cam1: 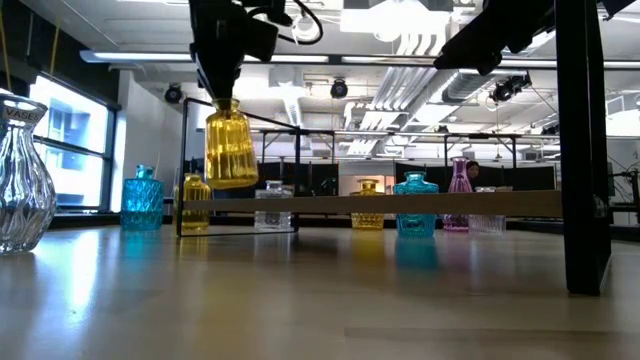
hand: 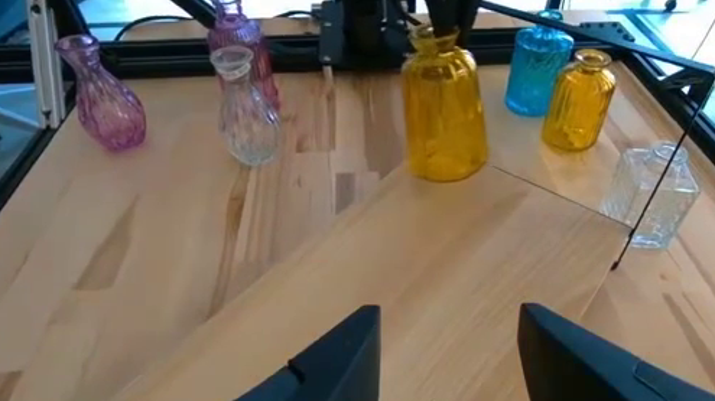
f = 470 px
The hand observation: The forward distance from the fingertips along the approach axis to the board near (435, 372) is 0.15 m.
